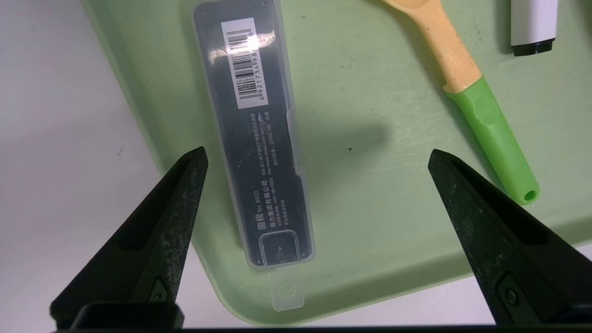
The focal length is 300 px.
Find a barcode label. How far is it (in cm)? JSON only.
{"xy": [241, 40], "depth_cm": 11.7}
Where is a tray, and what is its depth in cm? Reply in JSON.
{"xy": [377, 116], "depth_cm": 14.4}
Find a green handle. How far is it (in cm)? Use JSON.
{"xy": [475, 101], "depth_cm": 13.2}
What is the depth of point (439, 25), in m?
0.123
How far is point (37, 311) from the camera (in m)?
0.170
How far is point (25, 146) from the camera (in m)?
0.142
